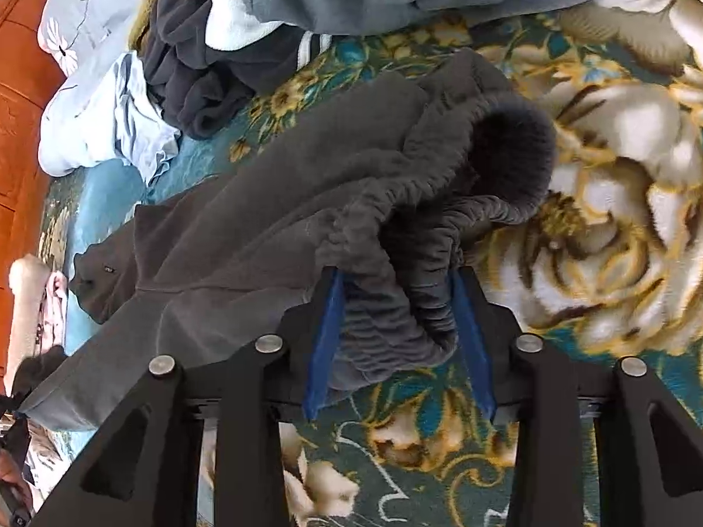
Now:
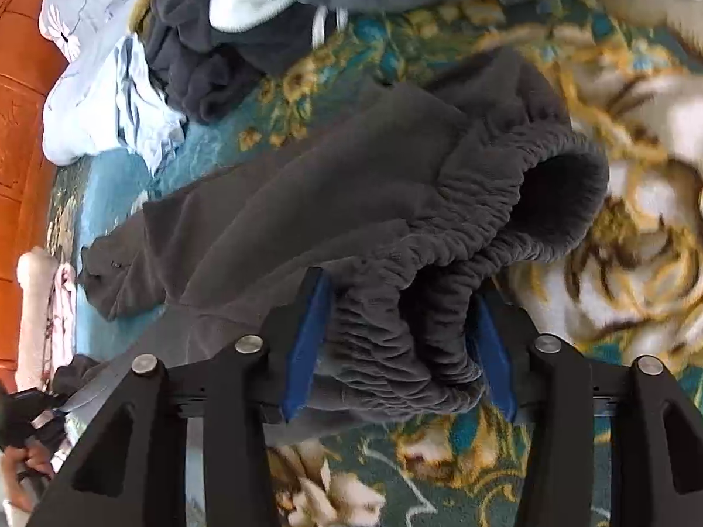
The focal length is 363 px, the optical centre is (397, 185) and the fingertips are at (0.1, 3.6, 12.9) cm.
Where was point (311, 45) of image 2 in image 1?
[297, 66]
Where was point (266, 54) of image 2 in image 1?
[256, 73]
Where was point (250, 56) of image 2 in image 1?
[242, 75]
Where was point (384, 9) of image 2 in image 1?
[362, 33]
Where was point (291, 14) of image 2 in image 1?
[280, 36]
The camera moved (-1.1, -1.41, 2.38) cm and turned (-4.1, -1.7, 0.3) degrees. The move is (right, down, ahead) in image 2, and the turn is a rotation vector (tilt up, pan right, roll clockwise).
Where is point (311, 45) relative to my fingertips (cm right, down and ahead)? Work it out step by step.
In image 1: (297, 66)
Lens distortion: small
Corrected for the turn = (297, 66) rotated by (4.1, 1.7, -0.3) degrees = (305, 38)
Shift in y = 38 − 45 = -7 px, too small to triangulate
Depth ≈ 28.2 cm
Right of the camera ≈ -7.2 cm
Down from the camera ≈ -11.7 cm
From the fingertips = (right, down, depth) − fingertips = (-7.2, -11.7, 28.2) − (0.1, 3.6, 12.9) = (-7.3, -15.3, 15.3) cm
Between the fingers? no
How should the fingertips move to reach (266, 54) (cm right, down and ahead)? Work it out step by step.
In image 1: (256, 73)
Lens distortion: too large to triangulate
Depth ≈ 28.9 cm
Right of the camera ≈ -11.5 cm
Down from the camera ≈ -11.5 cm
From the fingertips = (right, down, depth) − fingertips = (-11.5, -11.5, 28.9) − (0.1, 3.6, 12.9) = (-11.6, -15.1, 16.0) cm
Between the fingers? no
